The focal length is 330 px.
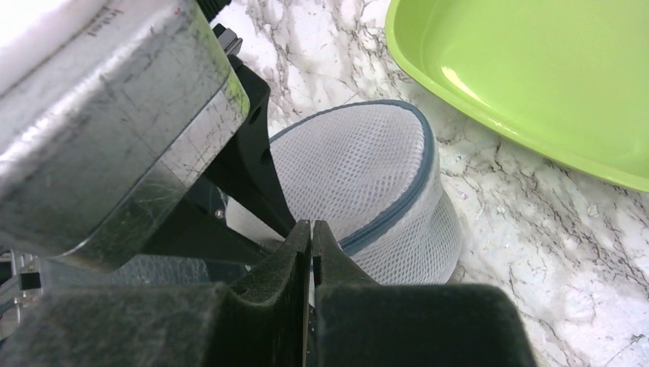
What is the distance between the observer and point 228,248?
14.8cm

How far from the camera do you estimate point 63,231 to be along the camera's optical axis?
8.1 cm

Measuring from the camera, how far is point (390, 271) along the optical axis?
19.6 centimetres

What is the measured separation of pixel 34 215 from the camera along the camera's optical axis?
7.4 centimetres

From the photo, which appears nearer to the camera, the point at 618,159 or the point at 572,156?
the point at 572,156

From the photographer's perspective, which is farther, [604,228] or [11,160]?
[604,228]

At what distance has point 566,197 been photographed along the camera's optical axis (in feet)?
0.92

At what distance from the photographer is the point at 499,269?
11.55 inches

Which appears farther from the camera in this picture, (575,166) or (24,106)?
(575,166)

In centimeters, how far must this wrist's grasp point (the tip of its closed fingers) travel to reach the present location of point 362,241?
3.9

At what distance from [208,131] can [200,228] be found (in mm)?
47

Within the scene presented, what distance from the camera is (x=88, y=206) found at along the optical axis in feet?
0.27

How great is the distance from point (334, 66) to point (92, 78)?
0.35m

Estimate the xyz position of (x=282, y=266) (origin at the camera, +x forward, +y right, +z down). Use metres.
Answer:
(0.091, -0.012, 0.022)

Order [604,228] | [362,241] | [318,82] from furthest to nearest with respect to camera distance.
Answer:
[318,82], [604,228], [362,241]

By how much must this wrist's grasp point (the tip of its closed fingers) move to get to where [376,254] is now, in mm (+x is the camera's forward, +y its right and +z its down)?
(35, 34, 20)

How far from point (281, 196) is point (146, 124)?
92 mm

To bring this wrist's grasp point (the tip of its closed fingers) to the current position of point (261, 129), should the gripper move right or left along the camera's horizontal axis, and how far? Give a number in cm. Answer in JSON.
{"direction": "left", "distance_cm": 2.0}

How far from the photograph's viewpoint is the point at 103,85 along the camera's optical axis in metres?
0.07

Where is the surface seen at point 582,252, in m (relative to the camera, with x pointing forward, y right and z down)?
(0.270, 0.210, 0.055)

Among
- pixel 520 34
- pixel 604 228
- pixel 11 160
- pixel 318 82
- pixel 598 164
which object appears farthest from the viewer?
pixel 318 82

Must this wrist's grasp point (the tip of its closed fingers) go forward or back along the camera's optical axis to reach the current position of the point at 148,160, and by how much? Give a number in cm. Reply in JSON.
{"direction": "back", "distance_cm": 6.2}

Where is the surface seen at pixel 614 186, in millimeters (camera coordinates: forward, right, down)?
(267, 234, 1)

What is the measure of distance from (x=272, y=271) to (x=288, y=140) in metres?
0.17

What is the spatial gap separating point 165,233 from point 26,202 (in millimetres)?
44

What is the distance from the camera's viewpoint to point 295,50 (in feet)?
1.39

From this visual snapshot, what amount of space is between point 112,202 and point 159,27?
45mm
